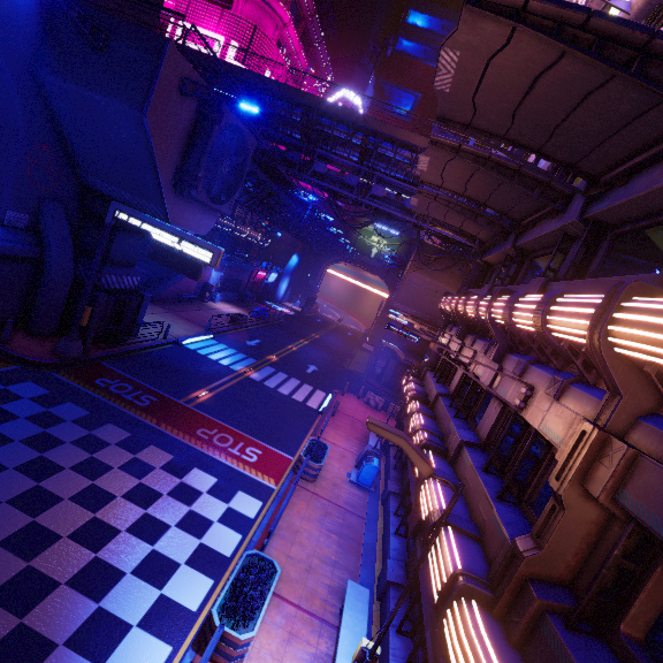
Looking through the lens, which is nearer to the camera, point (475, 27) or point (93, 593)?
point (475, 27)

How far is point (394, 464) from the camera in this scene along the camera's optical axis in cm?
1827

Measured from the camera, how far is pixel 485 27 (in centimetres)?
581

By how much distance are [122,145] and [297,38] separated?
41.2 metres

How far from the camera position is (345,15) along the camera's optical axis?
65.8m

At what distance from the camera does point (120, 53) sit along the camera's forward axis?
1333 cm

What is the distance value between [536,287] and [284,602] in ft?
33.9

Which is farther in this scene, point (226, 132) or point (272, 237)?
point (272, 237)

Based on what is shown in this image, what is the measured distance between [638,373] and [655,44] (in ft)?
14.4

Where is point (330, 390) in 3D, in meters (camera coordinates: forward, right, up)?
(28.34, -0.05, -4.57)

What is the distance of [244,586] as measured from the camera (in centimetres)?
839

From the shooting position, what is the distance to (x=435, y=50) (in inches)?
2660

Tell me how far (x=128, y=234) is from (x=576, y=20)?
19.8 meters

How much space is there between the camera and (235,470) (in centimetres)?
1412

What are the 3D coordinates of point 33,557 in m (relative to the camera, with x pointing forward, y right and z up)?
(8.15, -6.62, -5.04)

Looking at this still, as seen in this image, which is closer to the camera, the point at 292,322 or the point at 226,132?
the point at 226,132

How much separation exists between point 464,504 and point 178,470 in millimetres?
9549

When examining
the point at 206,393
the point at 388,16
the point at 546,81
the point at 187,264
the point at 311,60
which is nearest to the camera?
the point at 546,81

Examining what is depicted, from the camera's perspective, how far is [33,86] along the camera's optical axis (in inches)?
559

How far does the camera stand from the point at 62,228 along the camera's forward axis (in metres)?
16.9

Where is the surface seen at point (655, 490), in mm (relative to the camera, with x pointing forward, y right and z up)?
(3987, 3500, -1724)

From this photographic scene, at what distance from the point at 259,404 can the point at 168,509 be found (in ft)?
32.0

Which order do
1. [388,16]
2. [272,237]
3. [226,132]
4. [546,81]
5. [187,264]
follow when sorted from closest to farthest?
[546,81] < [187,264] < [226,132] < [272,237] < [388,16]
